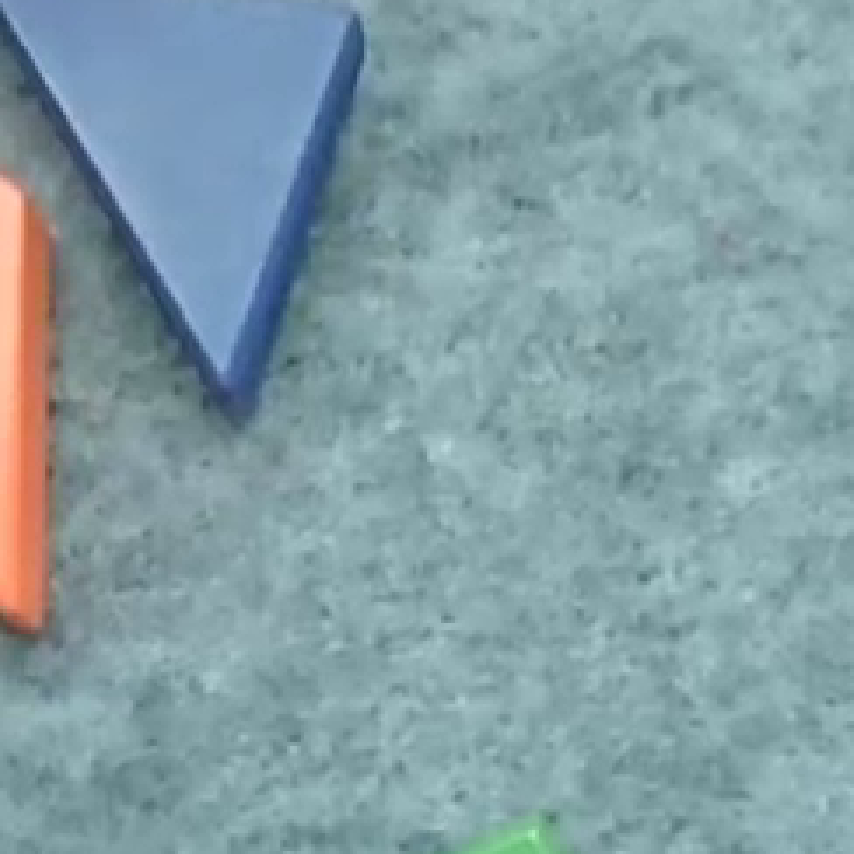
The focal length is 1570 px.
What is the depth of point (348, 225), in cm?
17.5
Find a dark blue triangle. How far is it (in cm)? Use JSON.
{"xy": [201, 103], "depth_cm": 17.0}
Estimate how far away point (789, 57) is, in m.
0.174
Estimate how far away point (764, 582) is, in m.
0.156
